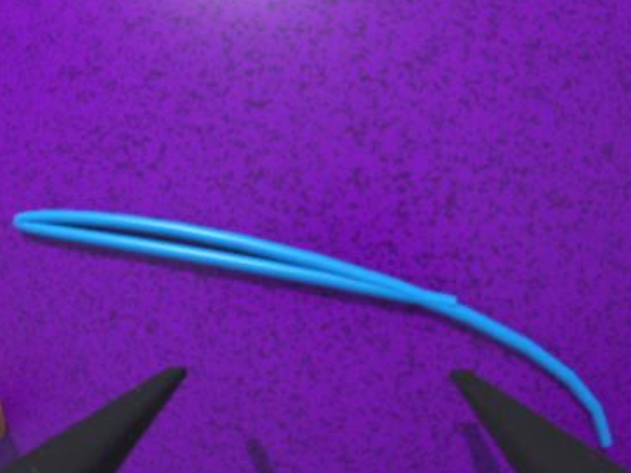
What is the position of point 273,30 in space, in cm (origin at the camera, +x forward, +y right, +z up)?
(15.3, -1.7, 8.2)

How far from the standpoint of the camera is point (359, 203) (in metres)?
0.157

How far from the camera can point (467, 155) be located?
0.151 metres

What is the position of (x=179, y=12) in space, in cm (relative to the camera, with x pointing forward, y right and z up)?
(15.5, -5.7, 9.6)

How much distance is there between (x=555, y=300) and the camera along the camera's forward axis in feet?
0.504

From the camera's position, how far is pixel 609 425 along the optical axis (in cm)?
15.6

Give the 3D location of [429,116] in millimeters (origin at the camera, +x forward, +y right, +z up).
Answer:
(151, 42, 46)

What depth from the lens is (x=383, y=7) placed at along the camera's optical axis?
147 millimetres

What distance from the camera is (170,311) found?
6.71 inches

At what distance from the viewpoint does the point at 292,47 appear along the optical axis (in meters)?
0.153

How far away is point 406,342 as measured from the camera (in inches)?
6.37

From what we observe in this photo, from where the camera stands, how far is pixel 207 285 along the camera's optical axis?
167mm
